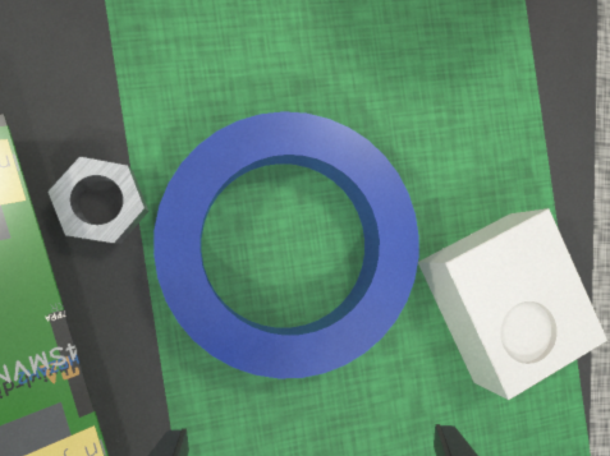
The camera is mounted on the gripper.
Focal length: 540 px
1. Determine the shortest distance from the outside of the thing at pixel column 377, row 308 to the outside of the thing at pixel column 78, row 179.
~0.6 centimeters
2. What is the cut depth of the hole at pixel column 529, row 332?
~0.4 centimeters
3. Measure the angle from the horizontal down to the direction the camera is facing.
~80 degrees
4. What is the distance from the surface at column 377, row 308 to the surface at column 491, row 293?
~5.0 centimeters
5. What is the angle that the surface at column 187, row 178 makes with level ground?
~0 degrees
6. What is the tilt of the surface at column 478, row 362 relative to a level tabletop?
~90 degrees
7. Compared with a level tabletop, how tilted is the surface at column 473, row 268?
~0 degrees
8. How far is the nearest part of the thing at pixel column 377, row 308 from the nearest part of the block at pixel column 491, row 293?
~0.9 centimeters
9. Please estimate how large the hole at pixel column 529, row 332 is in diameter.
~2.8 centimeters
